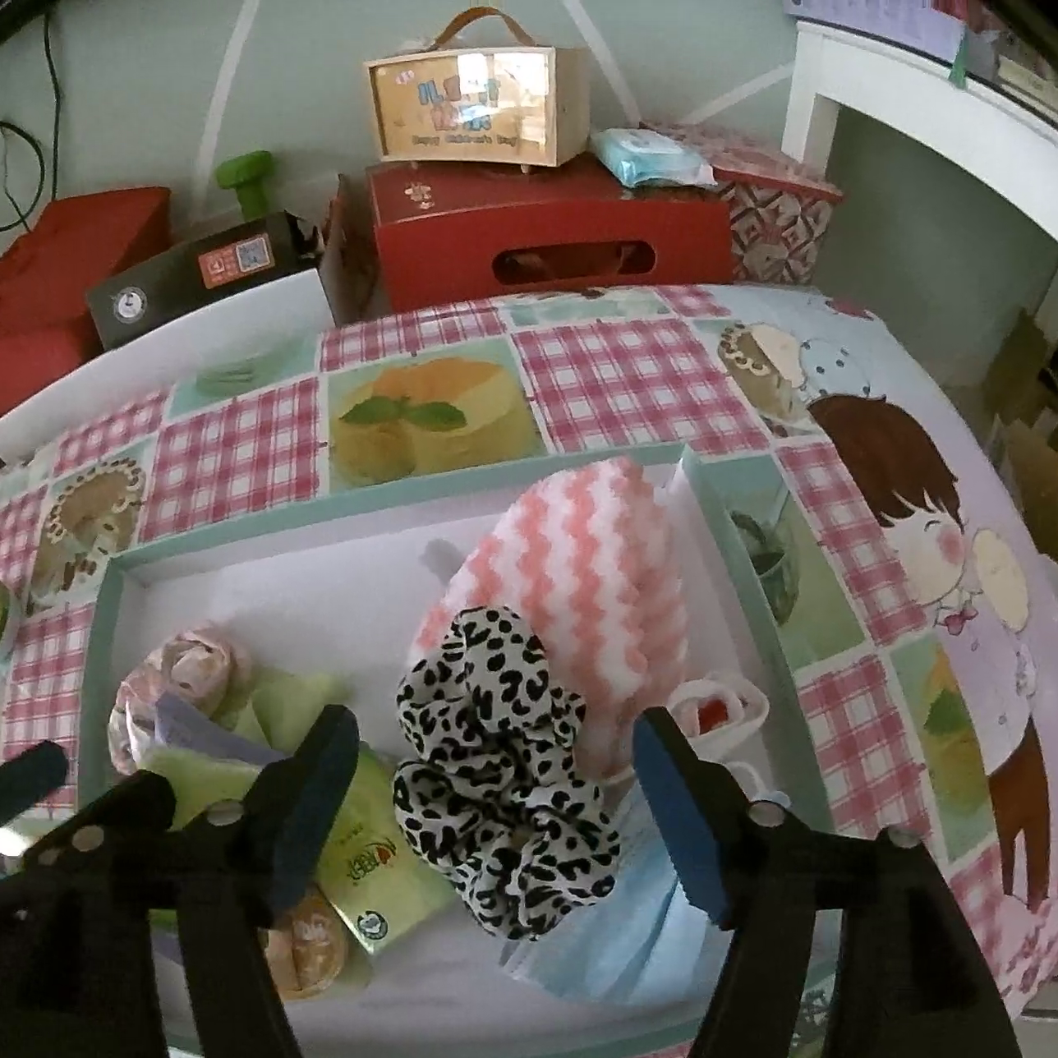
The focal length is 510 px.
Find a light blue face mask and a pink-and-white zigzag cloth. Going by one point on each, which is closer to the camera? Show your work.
Light blue face mask: at (614, 929), depth ~ 12.3 cm
Pink-and-white zigzag cloth: at (581, 568), depth ~ 16.4 cm
Compare the depths: 12.3 < 16.4
Closer to the camera: light blue face mask
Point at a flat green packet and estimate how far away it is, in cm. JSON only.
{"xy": [375, 871], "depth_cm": 14.1}
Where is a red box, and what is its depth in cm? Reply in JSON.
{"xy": [548, 231], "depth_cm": 34.9}
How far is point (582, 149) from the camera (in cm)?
37.7
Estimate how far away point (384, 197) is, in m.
0.361
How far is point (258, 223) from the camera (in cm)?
28.1
